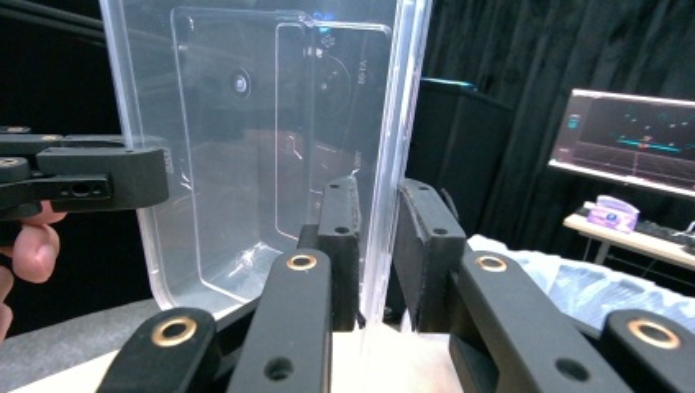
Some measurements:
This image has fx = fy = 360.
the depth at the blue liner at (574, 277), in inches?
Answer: Approx. 11.7 inches.
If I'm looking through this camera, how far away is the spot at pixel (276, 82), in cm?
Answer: Approx. 14.7 centimeters.
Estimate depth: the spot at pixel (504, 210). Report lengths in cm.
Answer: Approx. 200.5 centimeters.
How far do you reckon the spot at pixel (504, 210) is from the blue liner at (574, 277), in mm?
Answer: Approx. 1842 millimeters.
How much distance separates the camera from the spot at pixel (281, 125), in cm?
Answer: Approx. 15.5 centimeters.
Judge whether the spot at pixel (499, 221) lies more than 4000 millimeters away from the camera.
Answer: No.
